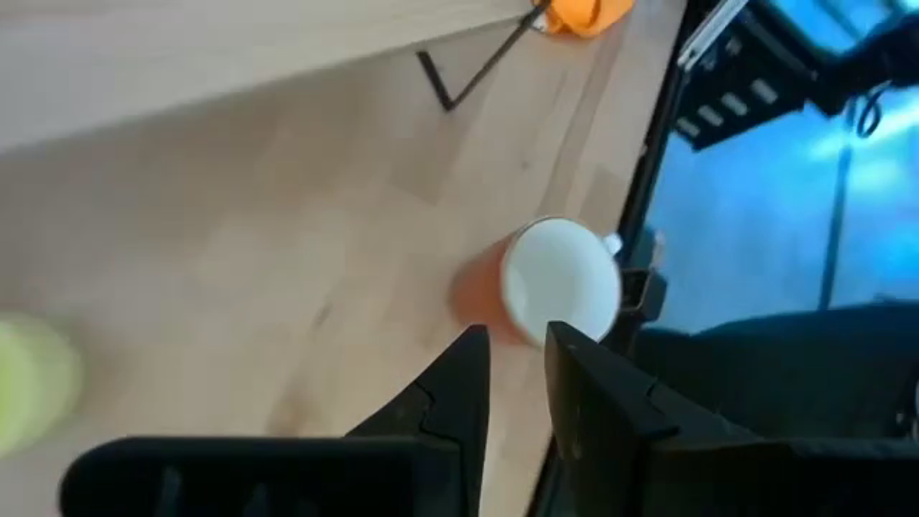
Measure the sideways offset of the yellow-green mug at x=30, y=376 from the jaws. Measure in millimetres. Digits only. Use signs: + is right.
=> -214
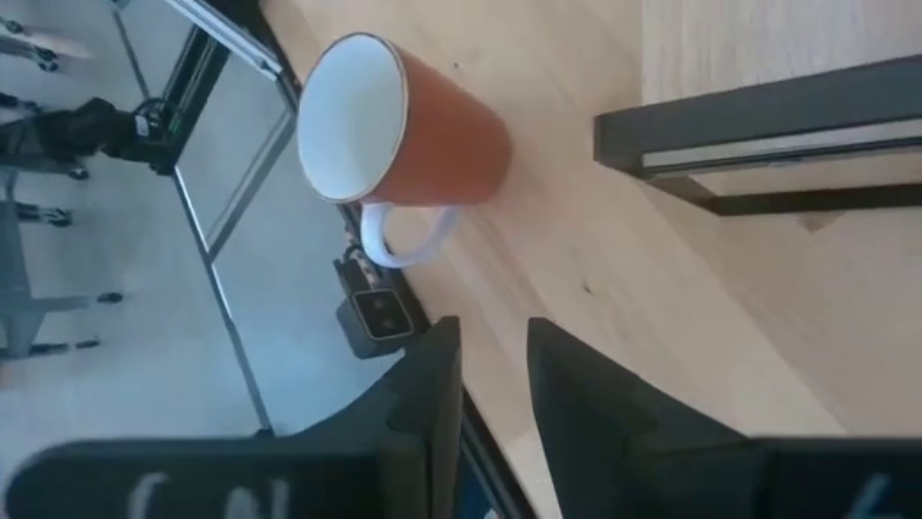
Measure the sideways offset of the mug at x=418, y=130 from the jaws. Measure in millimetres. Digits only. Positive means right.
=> -33
